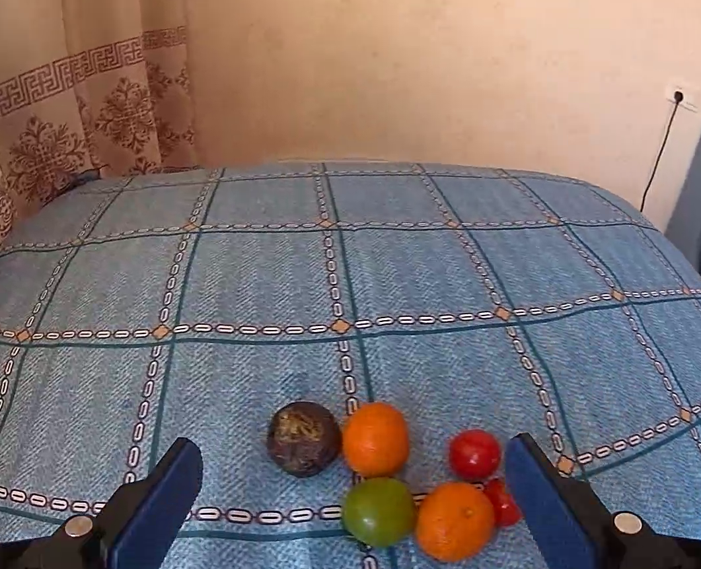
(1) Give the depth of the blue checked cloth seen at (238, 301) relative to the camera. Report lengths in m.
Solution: 0.292 m
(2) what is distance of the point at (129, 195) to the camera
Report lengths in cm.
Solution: 42.4 cm
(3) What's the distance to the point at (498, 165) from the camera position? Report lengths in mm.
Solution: 1143 mm
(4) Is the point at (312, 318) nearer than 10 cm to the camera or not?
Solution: no
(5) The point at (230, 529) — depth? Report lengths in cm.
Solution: 16.8 cm
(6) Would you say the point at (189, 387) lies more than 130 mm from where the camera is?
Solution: yes
